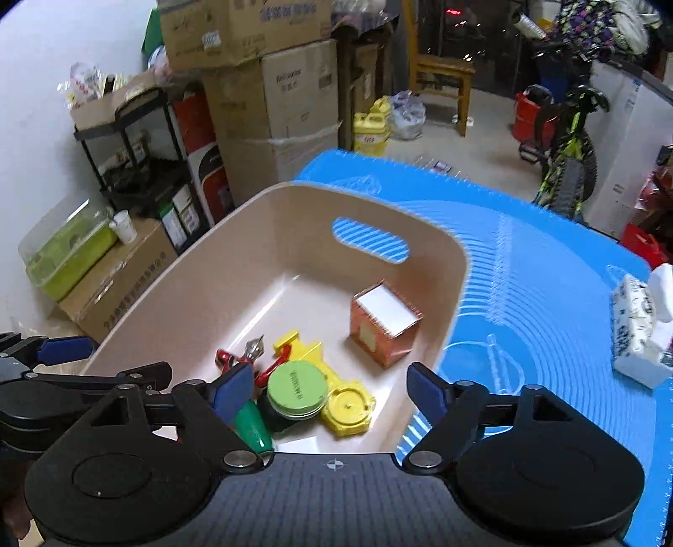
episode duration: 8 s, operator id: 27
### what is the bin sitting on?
the blue mat

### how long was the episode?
The episode lasted 8 s.

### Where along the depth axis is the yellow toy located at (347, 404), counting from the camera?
roughly 249 millimetres

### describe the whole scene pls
A beige bin with a handle cutout sits on a blue mat and holds a green-lidded jar, a yellow plastic item, a small box and a few other things. Black gripper parts with blue pads are in the foreground. Behind are stacked cardboard boxes, a black shelf, a wooden chair and a bicycle.

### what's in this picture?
A black gripper is reaching over a plastic bin holding a few small items on a blue mat, with a cluttered room behind it.

